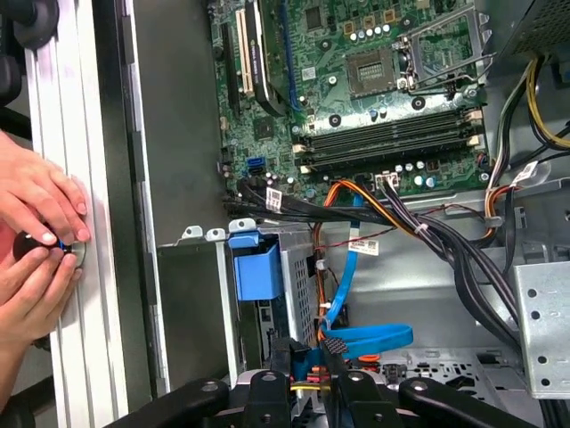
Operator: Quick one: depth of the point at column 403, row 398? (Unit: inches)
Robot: Estimated at 4.3 in.
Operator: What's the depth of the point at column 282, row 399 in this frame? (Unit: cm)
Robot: Depth: 9.8 cm.
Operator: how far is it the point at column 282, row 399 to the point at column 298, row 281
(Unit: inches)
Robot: Roughly 5.4 in.
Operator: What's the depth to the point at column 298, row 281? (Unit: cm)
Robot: Approximately 23.6 cm.
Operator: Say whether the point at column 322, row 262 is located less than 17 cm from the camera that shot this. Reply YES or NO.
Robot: NO
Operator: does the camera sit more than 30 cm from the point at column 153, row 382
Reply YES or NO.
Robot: NO
